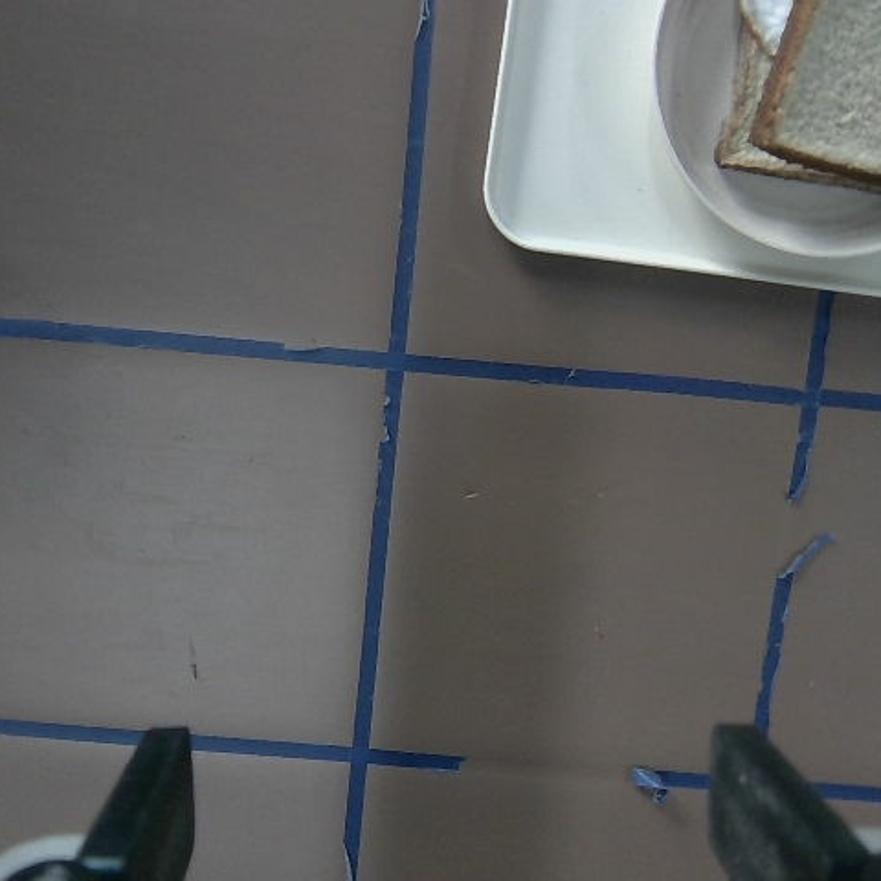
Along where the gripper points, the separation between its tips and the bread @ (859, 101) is 301 millimeters.
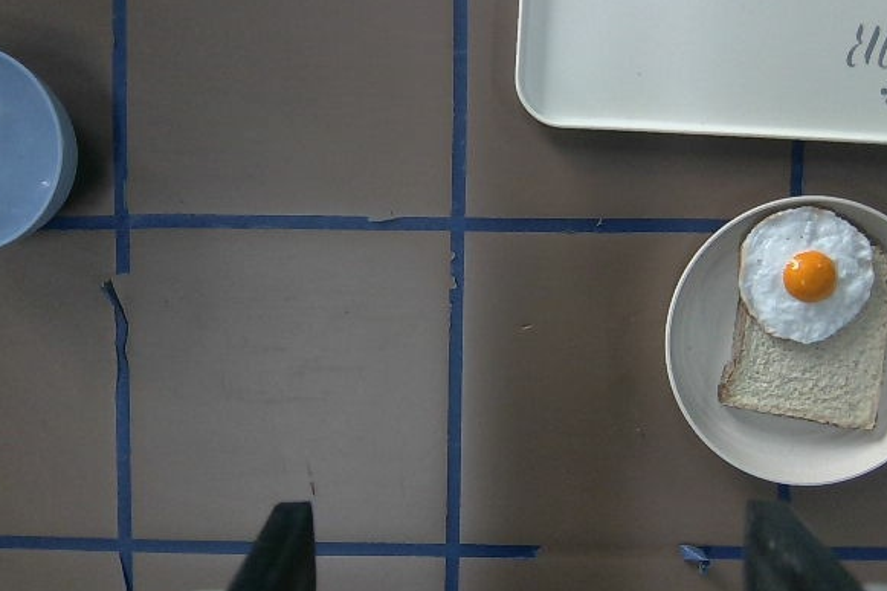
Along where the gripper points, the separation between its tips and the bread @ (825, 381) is 329 millimeters.
